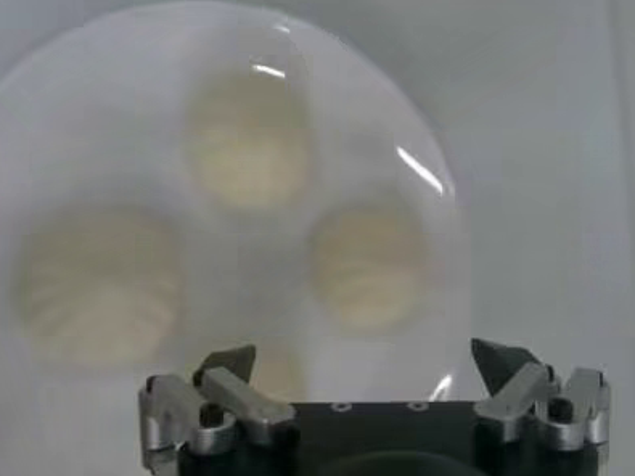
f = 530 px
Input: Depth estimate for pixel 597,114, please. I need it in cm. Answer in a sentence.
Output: Measured from the camera, pixel 597,114 is 46.4 centimetres away.
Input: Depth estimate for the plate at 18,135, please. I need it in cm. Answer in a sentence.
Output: Measured from the camera, the plate at 18,135 is 27.1 centimetres away.
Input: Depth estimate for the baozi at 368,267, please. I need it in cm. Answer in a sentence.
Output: Measured from the camera, the baozi at 368,267 is 35.4 centimetres away.
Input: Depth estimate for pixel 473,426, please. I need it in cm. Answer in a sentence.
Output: Measured from the camera, pixel 473,426 is 15.4 centimetres away.
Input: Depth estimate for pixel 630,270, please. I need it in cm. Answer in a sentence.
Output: Measured from the camera, pixel 630,270 is 46.6 centimetres away.
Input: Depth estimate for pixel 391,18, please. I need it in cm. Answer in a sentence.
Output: Measured from the camera, pixel 391,18 is 38.6 centimetres away.
